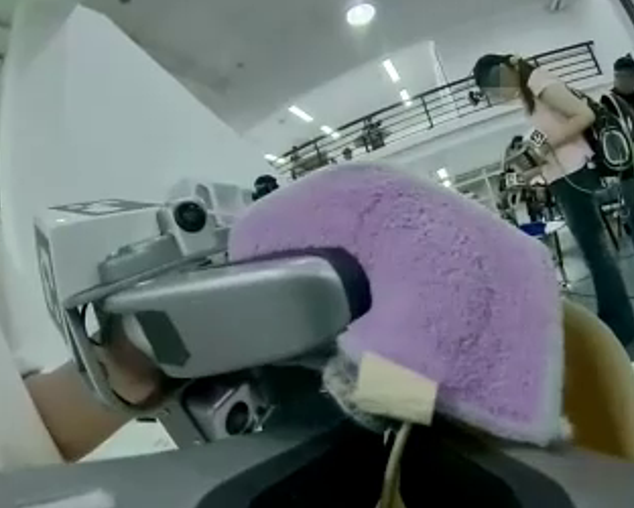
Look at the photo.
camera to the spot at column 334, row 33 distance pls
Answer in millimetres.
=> Roughly 5380 mm
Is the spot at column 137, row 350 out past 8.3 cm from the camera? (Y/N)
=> Y
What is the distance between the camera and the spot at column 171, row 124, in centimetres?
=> Roughly 304.0 cm
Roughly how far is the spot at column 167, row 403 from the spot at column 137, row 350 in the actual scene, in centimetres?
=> Roughly 3.1 cm
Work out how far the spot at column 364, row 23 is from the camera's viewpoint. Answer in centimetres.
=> Roughly 517.2 cm
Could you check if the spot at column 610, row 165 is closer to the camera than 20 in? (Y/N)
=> N
